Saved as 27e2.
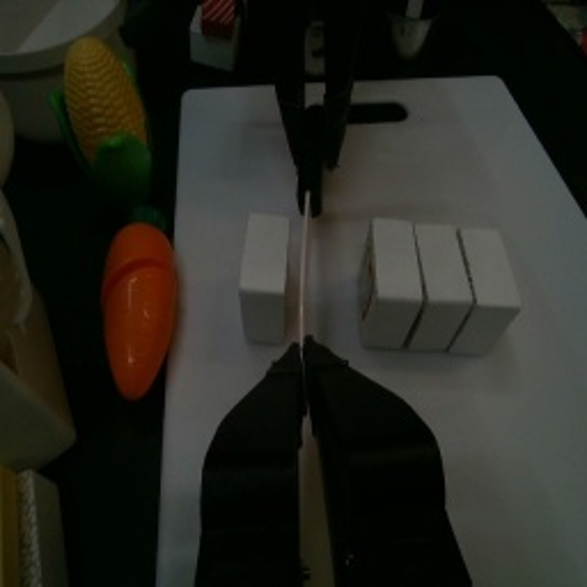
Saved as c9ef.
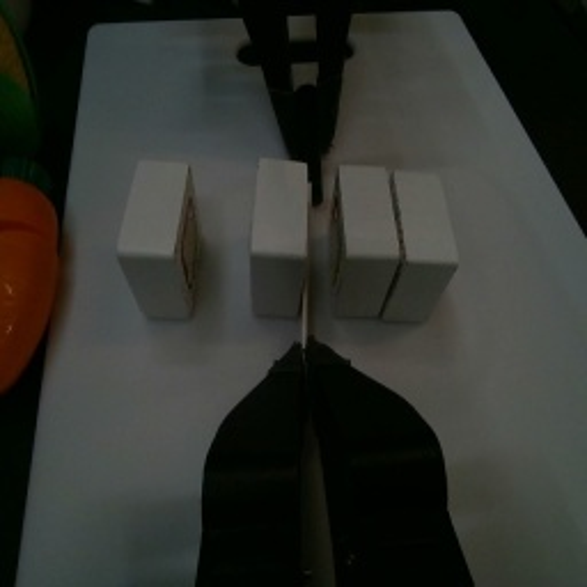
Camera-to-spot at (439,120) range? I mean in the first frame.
0.313 m or so.
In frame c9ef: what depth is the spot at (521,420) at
Roughly 0.161 m from the viewpoint.
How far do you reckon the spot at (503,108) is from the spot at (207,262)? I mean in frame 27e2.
They're about 0.285 m apart.
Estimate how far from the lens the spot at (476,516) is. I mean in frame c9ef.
0.145 m, roughly.
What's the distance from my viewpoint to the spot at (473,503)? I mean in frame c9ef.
Somewhere near 0.147 m.
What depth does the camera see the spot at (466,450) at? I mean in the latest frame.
0.154 m.
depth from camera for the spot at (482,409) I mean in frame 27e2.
That's 0.200 m.
